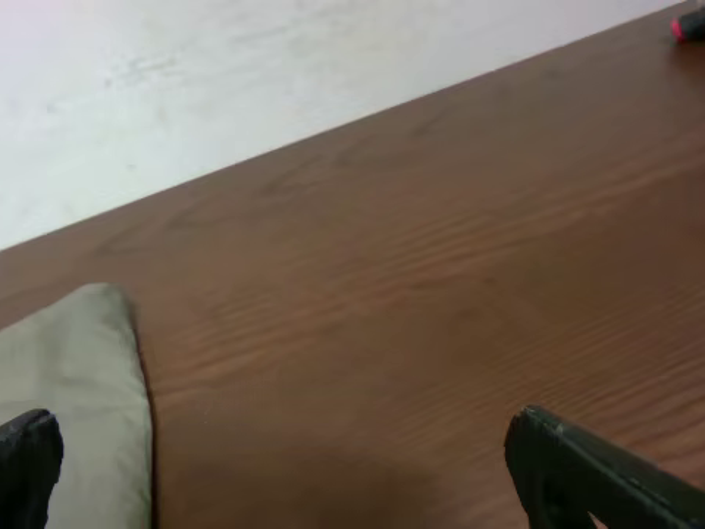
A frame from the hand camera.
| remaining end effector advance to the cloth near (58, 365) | 199 millimeters |
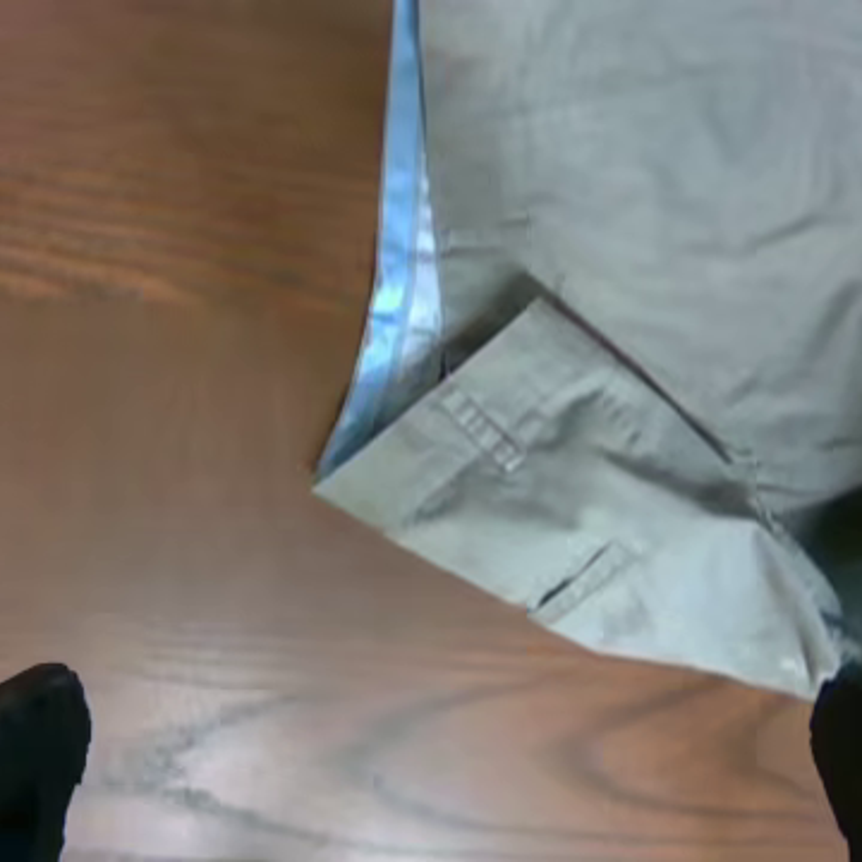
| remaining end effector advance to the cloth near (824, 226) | 387 millimeters |
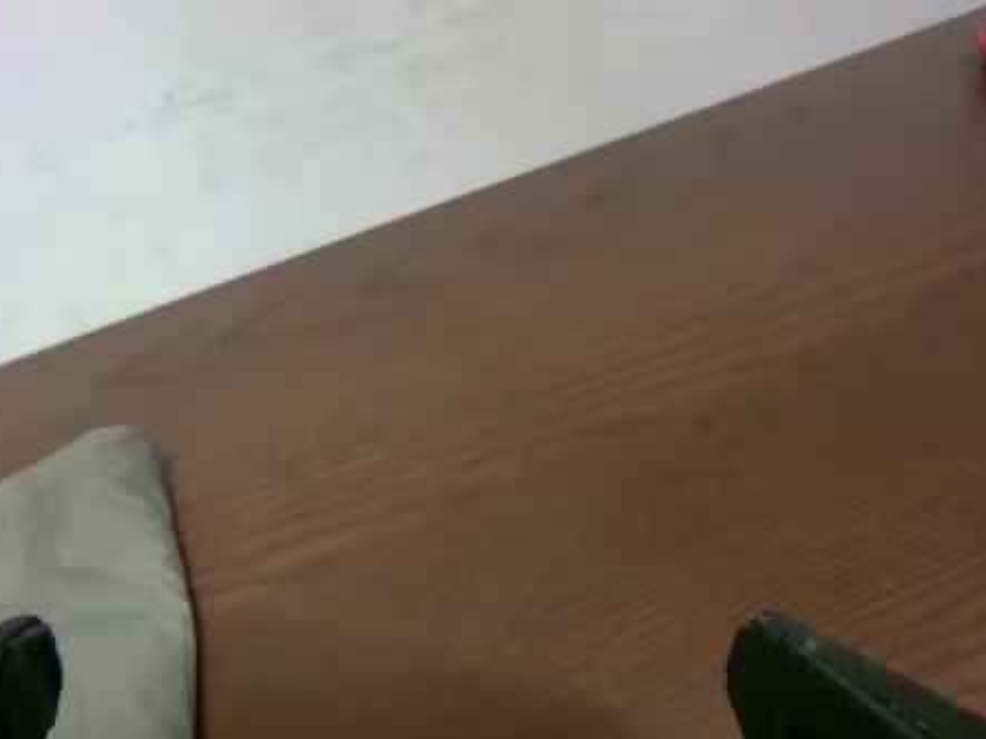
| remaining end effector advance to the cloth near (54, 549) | 200 millimeters |
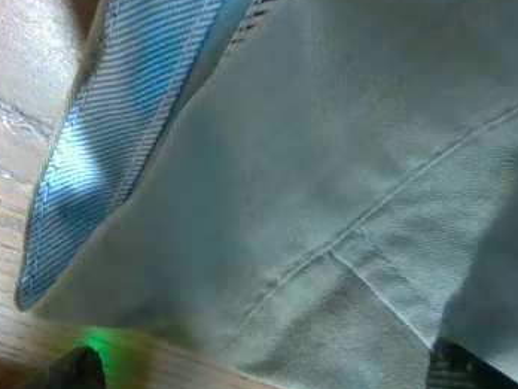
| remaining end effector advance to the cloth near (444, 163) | 10 millimeters |
